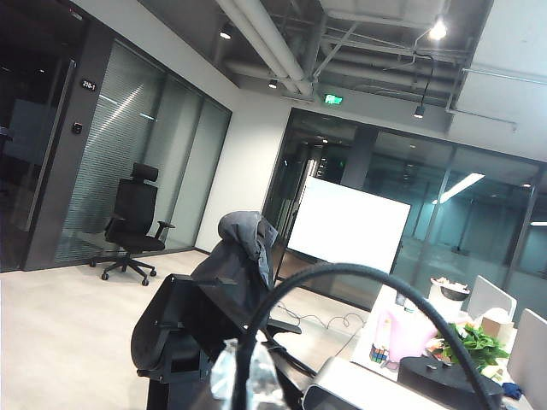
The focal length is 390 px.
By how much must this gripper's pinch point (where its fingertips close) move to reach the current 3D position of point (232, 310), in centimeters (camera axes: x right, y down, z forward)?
(-3.8, 7.1, 29.9)

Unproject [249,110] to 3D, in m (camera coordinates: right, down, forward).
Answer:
(-0.367, -1.197, 4.992)

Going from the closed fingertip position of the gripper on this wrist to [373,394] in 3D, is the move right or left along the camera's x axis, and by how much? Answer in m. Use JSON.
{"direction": "right", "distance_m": 0.054}

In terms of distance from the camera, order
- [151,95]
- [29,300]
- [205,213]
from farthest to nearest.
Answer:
1. [205,213]
2. [151,95]
3. [29,300]

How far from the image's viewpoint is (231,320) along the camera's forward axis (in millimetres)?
363

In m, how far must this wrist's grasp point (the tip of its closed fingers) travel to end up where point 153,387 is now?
0.410

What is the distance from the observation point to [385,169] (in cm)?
450.2

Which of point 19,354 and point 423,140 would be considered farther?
point 423,140

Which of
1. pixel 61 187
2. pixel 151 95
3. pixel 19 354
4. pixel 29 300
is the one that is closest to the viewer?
pixel 19 354

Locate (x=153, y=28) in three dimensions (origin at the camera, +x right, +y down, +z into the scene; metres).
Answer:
(-1.111, -1.557, 3.472)

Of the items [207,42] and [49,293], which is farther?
[207,42]

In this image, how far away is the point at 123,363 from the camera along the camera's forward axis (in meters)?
2.067

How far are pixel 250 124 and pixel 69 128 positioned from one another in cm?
240.3

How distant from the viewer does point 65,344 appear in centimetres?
209.2

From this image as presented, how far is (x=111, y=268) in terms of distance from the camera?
3.309 m

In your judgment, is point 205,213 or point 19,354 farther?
point 205,213

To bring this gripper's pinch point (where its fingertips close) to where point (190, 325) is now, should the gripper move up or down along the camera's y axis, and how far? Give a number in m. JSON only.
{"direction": "down", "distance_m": 0.093}

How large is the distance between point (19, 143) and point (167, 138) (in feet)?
4.495

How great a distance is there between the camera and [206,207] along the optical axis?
5005mm

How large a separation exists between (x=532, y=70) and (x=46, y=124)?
142.40 inches

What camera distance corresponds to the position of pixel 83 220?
325.7cm

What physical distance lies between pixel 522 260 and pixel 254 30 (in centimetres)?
341.2

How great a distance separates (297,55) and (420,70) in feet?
4.081

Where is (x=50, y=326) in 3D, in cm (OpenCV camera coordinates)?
(-130.2, 70.4, 223.3)

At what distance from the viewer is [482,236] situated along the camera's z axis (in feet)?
13.327

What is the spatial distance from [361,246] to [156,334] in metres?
2.664

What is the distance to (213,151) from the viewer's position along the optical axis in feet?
16.145
